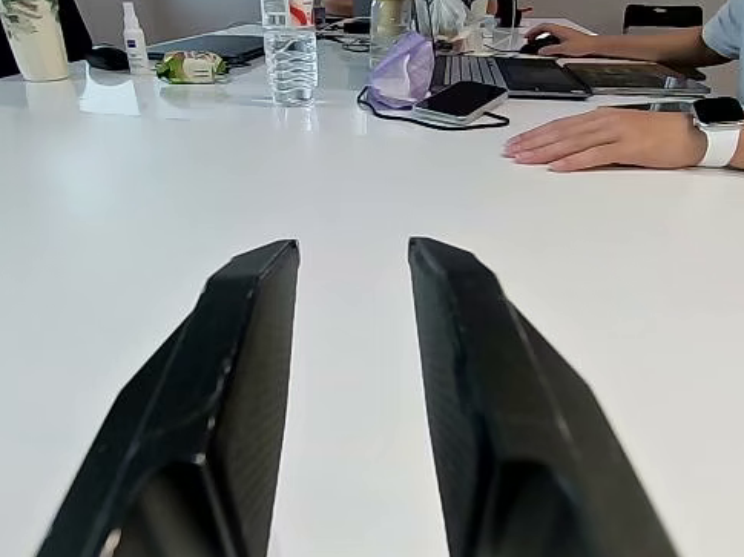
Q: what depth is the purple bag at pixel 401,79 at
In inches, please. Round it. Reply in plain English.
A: From the lens, the purple bag at pixel 401,79 is about 23 inches away.
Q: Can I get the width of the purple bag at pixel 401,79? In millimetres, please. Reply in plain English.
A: The estimated width of the purple bag at pixel 401,79 is 70 millimetres.
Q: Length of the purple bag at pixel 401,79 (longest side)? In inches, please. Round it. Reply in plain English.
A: The maximum extent of the purple bag at pixel 401,79 is roughly 4 inches.
